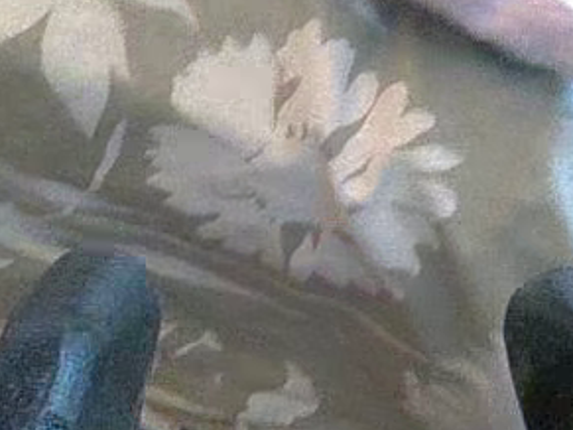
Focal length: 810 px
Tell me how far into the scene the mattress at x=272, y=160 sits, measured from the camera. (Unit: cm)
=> Approx. 26.0 cm.
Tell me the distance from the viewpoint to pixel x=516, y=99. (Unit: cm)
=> Approx. 24.8 cm.
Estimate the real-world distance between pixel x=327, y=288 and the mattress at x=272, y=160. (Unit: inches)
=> Approx. 2.4 in.
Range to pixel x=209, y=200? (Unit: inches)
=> Approx. 11.1 in.
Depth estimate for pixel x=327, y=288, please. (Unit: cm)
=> Approx. 29.5 cm.
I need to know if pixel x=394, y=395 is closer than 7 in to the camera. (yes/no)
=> No.
